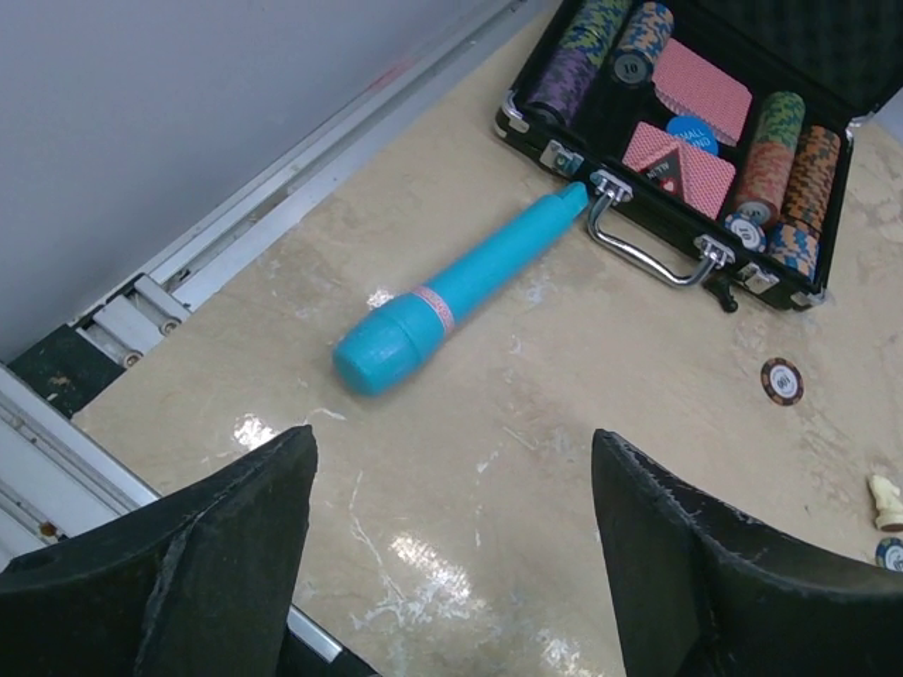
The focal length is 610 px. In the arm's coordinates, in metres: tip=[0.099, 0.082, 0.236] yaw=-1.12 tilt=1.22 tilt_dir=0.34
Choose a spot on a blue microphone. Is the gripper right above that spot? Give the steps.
Blue microphone: pixel (459, 296)
Spot straight below the gripper: (352, 519)
Gap right in the picture ~ 0.053 m
Gap up in the picture ~ 0.134 m
Picture right, in the arm's axes = (cos(yaw), sin(yaw)) = (cos(-1.12), sin(-1.12)) = (0.436, -0.900)
Picture up, in the arm's axes = (-sin(yaw), cos(yaw)) = (0.900, 0.436)
Move = gap right * picture right + gap up * picture up = 0.053 * (0.436, -0.900) + 0.134 * (0.900, 0.436) = (0.144, 0.011) m
New position = tip + move = (0.099, 0.082) + (0.144, 0.011) = (0.243, 0.093) m
Distance to move = sqrt(0.144**2 + 0.011**2) = 0.144 m
Lined up (within 0.02 m)? 0.144 >= 0.02, so no
